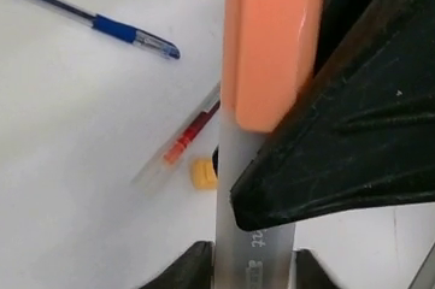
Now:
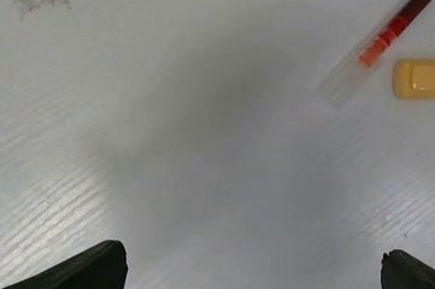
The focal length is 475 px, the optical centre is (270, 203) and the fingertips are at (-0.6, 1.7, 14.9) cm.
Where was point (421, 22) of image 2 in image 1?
[207, 130]
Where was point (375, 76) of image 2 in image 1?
[177, 172]
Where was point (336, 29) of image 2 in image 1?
[143, 135]
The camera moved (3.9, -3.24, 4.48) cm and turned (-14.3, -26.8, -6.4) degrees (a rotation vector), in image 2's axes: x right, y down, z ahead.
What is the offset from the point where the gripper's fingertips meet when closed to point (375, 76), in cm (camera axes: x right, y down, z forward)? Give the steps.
In image 1: (177, 172)
Lens distortion: small
With the camera's turn undone = (177, 172) rotated by (14.3, 26.8, 6.4) degrees = (417, 46)
Disparity in x = 417 - 375 = 42 px
Pixels from centre = 417 - 270 = 147 px
Depth = (focal length * move right - pixels from centre * move ahead) / disparity = (475 * 3.9 - 147 * 4.48) / 42 = (1852.5 - 658.56) / 42 = 1193.94 / 42 = 28.4 cm
Right of the camera = (x - centre x) * depth / focal length = (375 - 270) * 28.4 / 475 = 6.3 cm
Down from the camera = (y - centre y) * depth / focal length = (76 - 203) * 28.4 / 475 = -7.6 cm
From the fingertips = (right, down, depth) - fingertips = (6.3, -7.6, 28.4) - (-0.6, 1.7, 14.9) = (6.9, -9.3, 13.5) cm
If I closed now, would that point be between the fingertips? no
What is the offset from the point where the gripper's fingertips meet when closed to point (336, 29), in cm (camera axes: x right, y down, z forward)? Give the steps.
In image 1: (143, 135)
Lens distortion: small
With the camera's turn undone = (143, 135) rotated by (14.3, 26.8, 6.4) degrees = (385, 4)
Disparity in x = 385 - 336 = 49 px
Pixels from centre = 385 - 270 = 115 px
Depth = (focal length * move right - pixels from centre * move ahead) / disparity = (475 * 3.9 - 115 * 4.48) / 49 = (1852.5 - 515.2) / 49 = 1337.3 / 49 = 27.3 cm
Right of the camera = (x - centre x) * depth / focal length = (336 - 270) * 27.3 / 475 = 3.8 cm
Down from the camera = (y - centre y) * depth / focal length = (29 - 203) * 27.3 / 475 = -10.0 cm
From the fingertips = (right, down, depth) - fingertips = (3.8, -10.0, 27.3) - (-0.6, 1.7, 14.9) = (4.4, -11.7, 12.4) cm
If I closed now, would that point be between the fingertips? no
